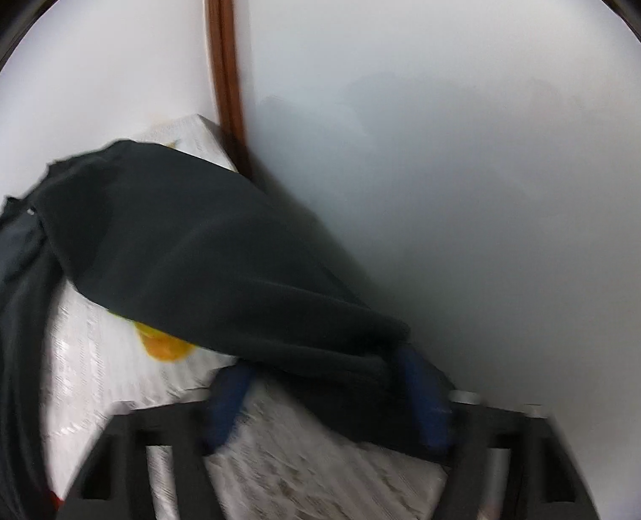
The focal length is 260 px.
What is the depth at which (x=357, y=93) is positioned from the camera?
16.9 centimetres

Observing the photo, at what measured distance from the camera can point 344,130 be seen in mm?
204

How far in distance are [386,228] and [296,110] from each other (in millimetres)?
173

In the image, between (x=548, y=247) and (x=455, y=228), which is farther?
(x=455, y=228)

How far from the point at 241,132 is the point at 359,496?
0.54 metres

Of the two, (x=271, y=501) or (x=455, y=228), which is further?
(x=455, y=228)

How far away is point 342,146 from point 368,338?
0.572 ft

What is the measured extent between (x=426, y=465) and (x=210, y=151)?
0.36 meters

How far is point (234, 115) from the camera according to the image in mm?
428

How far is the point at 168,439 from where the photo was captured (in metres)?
0.05

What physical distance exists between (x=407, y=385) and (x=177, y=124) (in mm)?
540

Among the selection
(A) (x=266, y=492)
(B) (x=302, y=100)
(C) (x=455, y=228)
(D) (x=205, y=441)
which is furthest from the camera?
(B) (x=302, y=100)

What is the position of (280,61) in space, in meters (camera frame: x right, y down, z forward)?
(-0.048, -0.239, 0.242)

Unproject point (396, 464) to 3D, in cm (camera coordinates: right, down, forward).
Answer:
(3.5, 9.4, 8.9)

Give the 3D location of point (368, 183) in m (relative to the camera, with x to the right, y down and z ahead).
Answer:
(0.039, -0.064, 0.207)

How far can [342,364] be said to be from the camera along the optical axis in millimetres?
96

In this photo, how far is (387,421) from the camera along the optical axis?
9.0 centimetres

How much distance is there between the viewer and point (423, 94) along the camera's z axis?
0.12 m

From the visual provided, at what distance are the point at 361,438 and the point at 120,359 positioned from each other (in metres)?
0.14

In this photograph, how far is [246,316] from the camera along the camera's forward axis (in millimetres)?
104

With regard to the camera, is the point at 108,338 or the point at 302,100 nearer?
the point at 108,338

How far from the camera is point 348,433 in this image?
9.7 cm

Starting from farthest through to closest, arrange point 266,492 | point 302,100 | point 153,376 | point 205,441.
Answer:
point 302,100 → point 153,376 → point 266,492 → point 205,441
